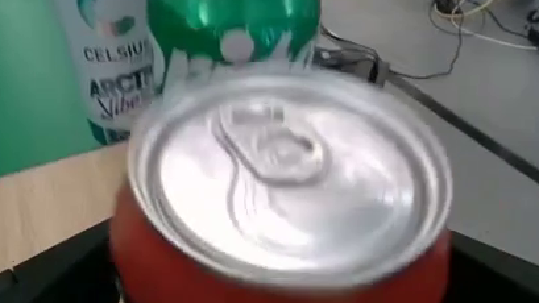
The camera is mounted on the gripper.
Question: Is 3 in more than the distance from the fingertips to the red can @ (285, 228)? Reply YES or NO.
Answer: YES

